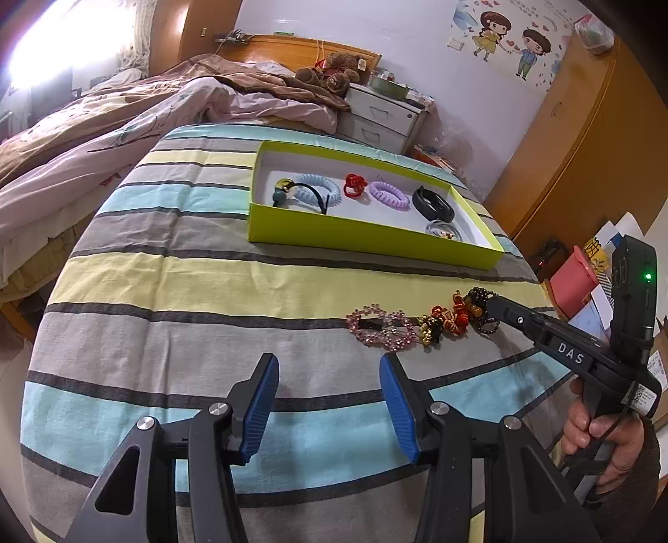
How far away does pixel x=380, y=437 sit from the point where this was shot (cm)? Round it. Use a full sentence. Along the camera's viewing axis, pixel x=380, y=437 is 13cm out.
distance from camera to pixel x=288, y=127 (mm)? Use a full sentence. Pixel x=288, y=127 is at a depth of 909mm.
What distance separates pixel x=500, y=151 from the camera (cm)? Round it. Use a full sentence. Seen from the camera, pixel x=500, y=151 lies at a depth of 122cm.
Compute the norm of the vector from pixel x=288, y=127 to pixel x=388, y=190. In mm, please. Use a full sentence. Pixel x=288, y=127 and pixel x=388, y=190 are 854mm apart.
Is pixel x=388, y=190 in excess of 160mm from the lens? Yes
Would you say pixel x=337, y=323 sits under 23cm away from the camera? Yes
